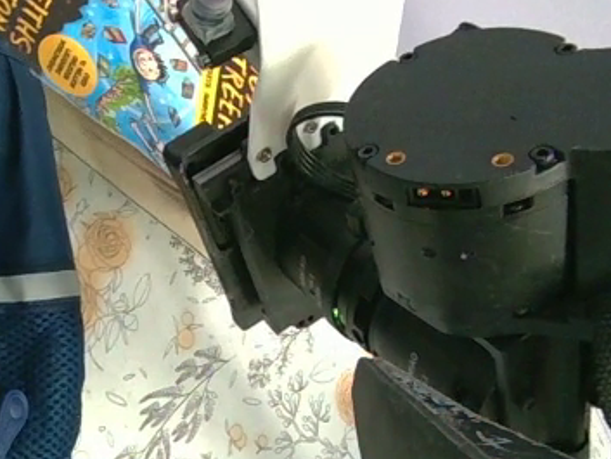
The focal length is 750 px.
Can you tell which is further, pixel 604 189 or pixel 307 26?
pixel 307 26

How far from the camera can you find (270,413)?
424 millimetres

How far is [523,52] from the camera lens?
0.180m

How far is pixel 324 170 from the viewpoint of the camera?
0.260 m

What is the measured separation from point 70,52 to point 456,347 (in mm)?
229

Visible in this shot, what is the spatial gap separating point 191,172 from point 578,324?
5.35 inches

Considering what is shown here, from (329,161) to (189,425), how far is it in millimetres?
186

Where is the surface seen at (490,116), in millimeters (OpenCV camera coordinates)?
(38, -24, 170)

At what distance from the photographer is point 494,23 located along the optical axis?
60.4 cm

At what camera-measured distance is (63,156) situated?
359 millimetres

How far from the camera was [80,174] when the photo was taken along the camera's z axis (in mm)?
366

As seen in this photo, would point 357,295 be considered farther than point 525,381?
Yes

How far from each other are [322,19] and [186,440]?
0.233 meters

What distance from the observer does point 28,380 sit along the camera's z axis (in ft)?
0.870

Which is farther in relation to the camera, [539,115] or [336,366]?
[336,366]

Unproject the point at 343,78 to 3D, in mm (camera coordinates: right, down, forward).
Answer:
(10, -46, 240)

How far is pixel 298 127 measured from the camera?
25.3 centimetres

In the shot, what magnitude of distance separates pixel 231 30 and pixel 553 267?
0.397 feet

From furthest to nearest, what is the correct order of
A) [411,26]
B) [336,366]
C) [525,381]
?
[411,26]
[336,366]
[525,381]

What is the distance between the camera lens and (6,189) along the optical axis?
0.268 m

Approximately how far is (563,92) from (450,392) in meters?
0.090

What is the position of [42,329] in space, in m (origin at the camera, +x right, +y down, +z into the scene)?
(-0.100, 0.038, 0.269)

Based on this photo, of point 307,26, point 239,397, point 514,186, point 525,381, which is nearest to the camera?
point 514,186
